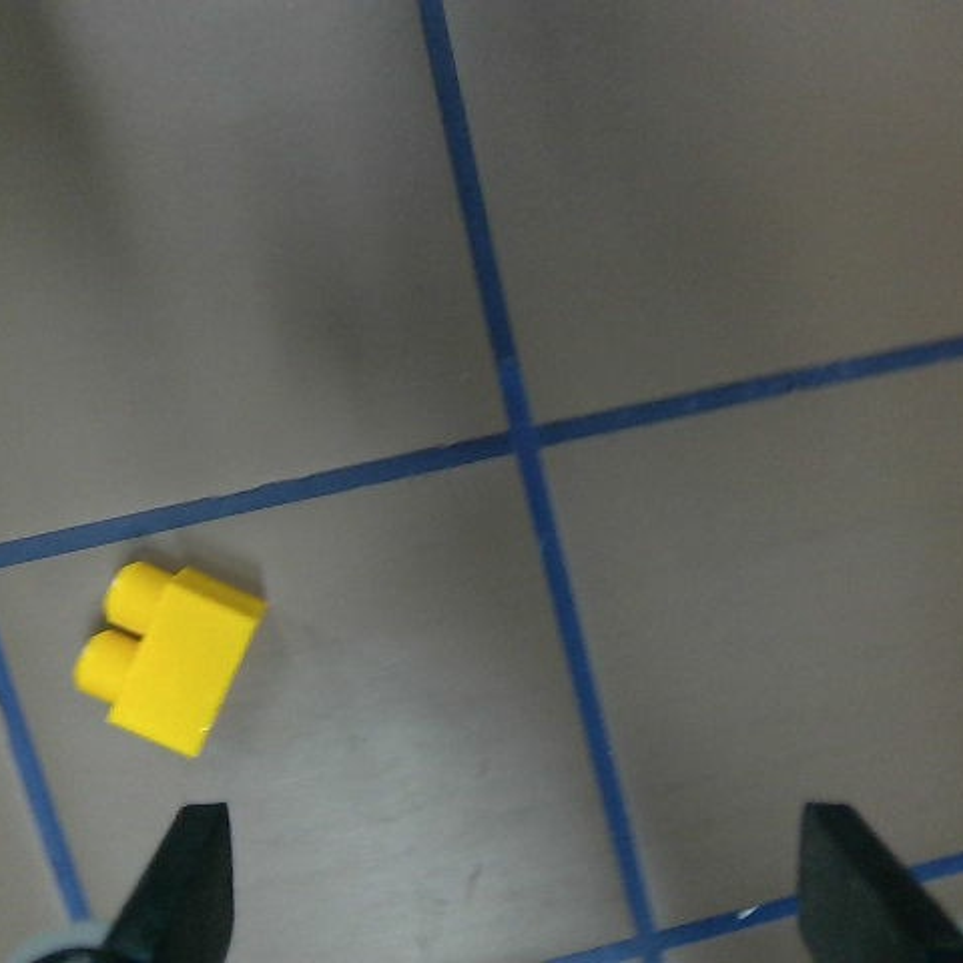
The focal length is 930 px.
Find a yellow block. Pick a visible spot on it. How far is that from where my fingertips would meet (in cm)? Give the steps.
Where the fingertips would meet: at (520, 817), depth: about 16.0 cm
Yellow block: at (165, 667), depth: about 36.6 cm
Forward = object depth - fingertip depth = 36.6 - 16.0 = 20.6 cm
Right of the fingertips: about -12.5 cm
Down from the fingertips: about 1.5 cm
Straight-line distance = sqrt(forward^2 + right^2 + down^2) = sqrt(20.6^2 + (-12.5)^2 + 1.5^2) = 24.1 cm
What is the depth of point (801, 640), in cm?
40.6
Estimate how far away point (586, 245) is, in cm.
37.4
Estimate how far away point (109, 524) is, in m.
0.381
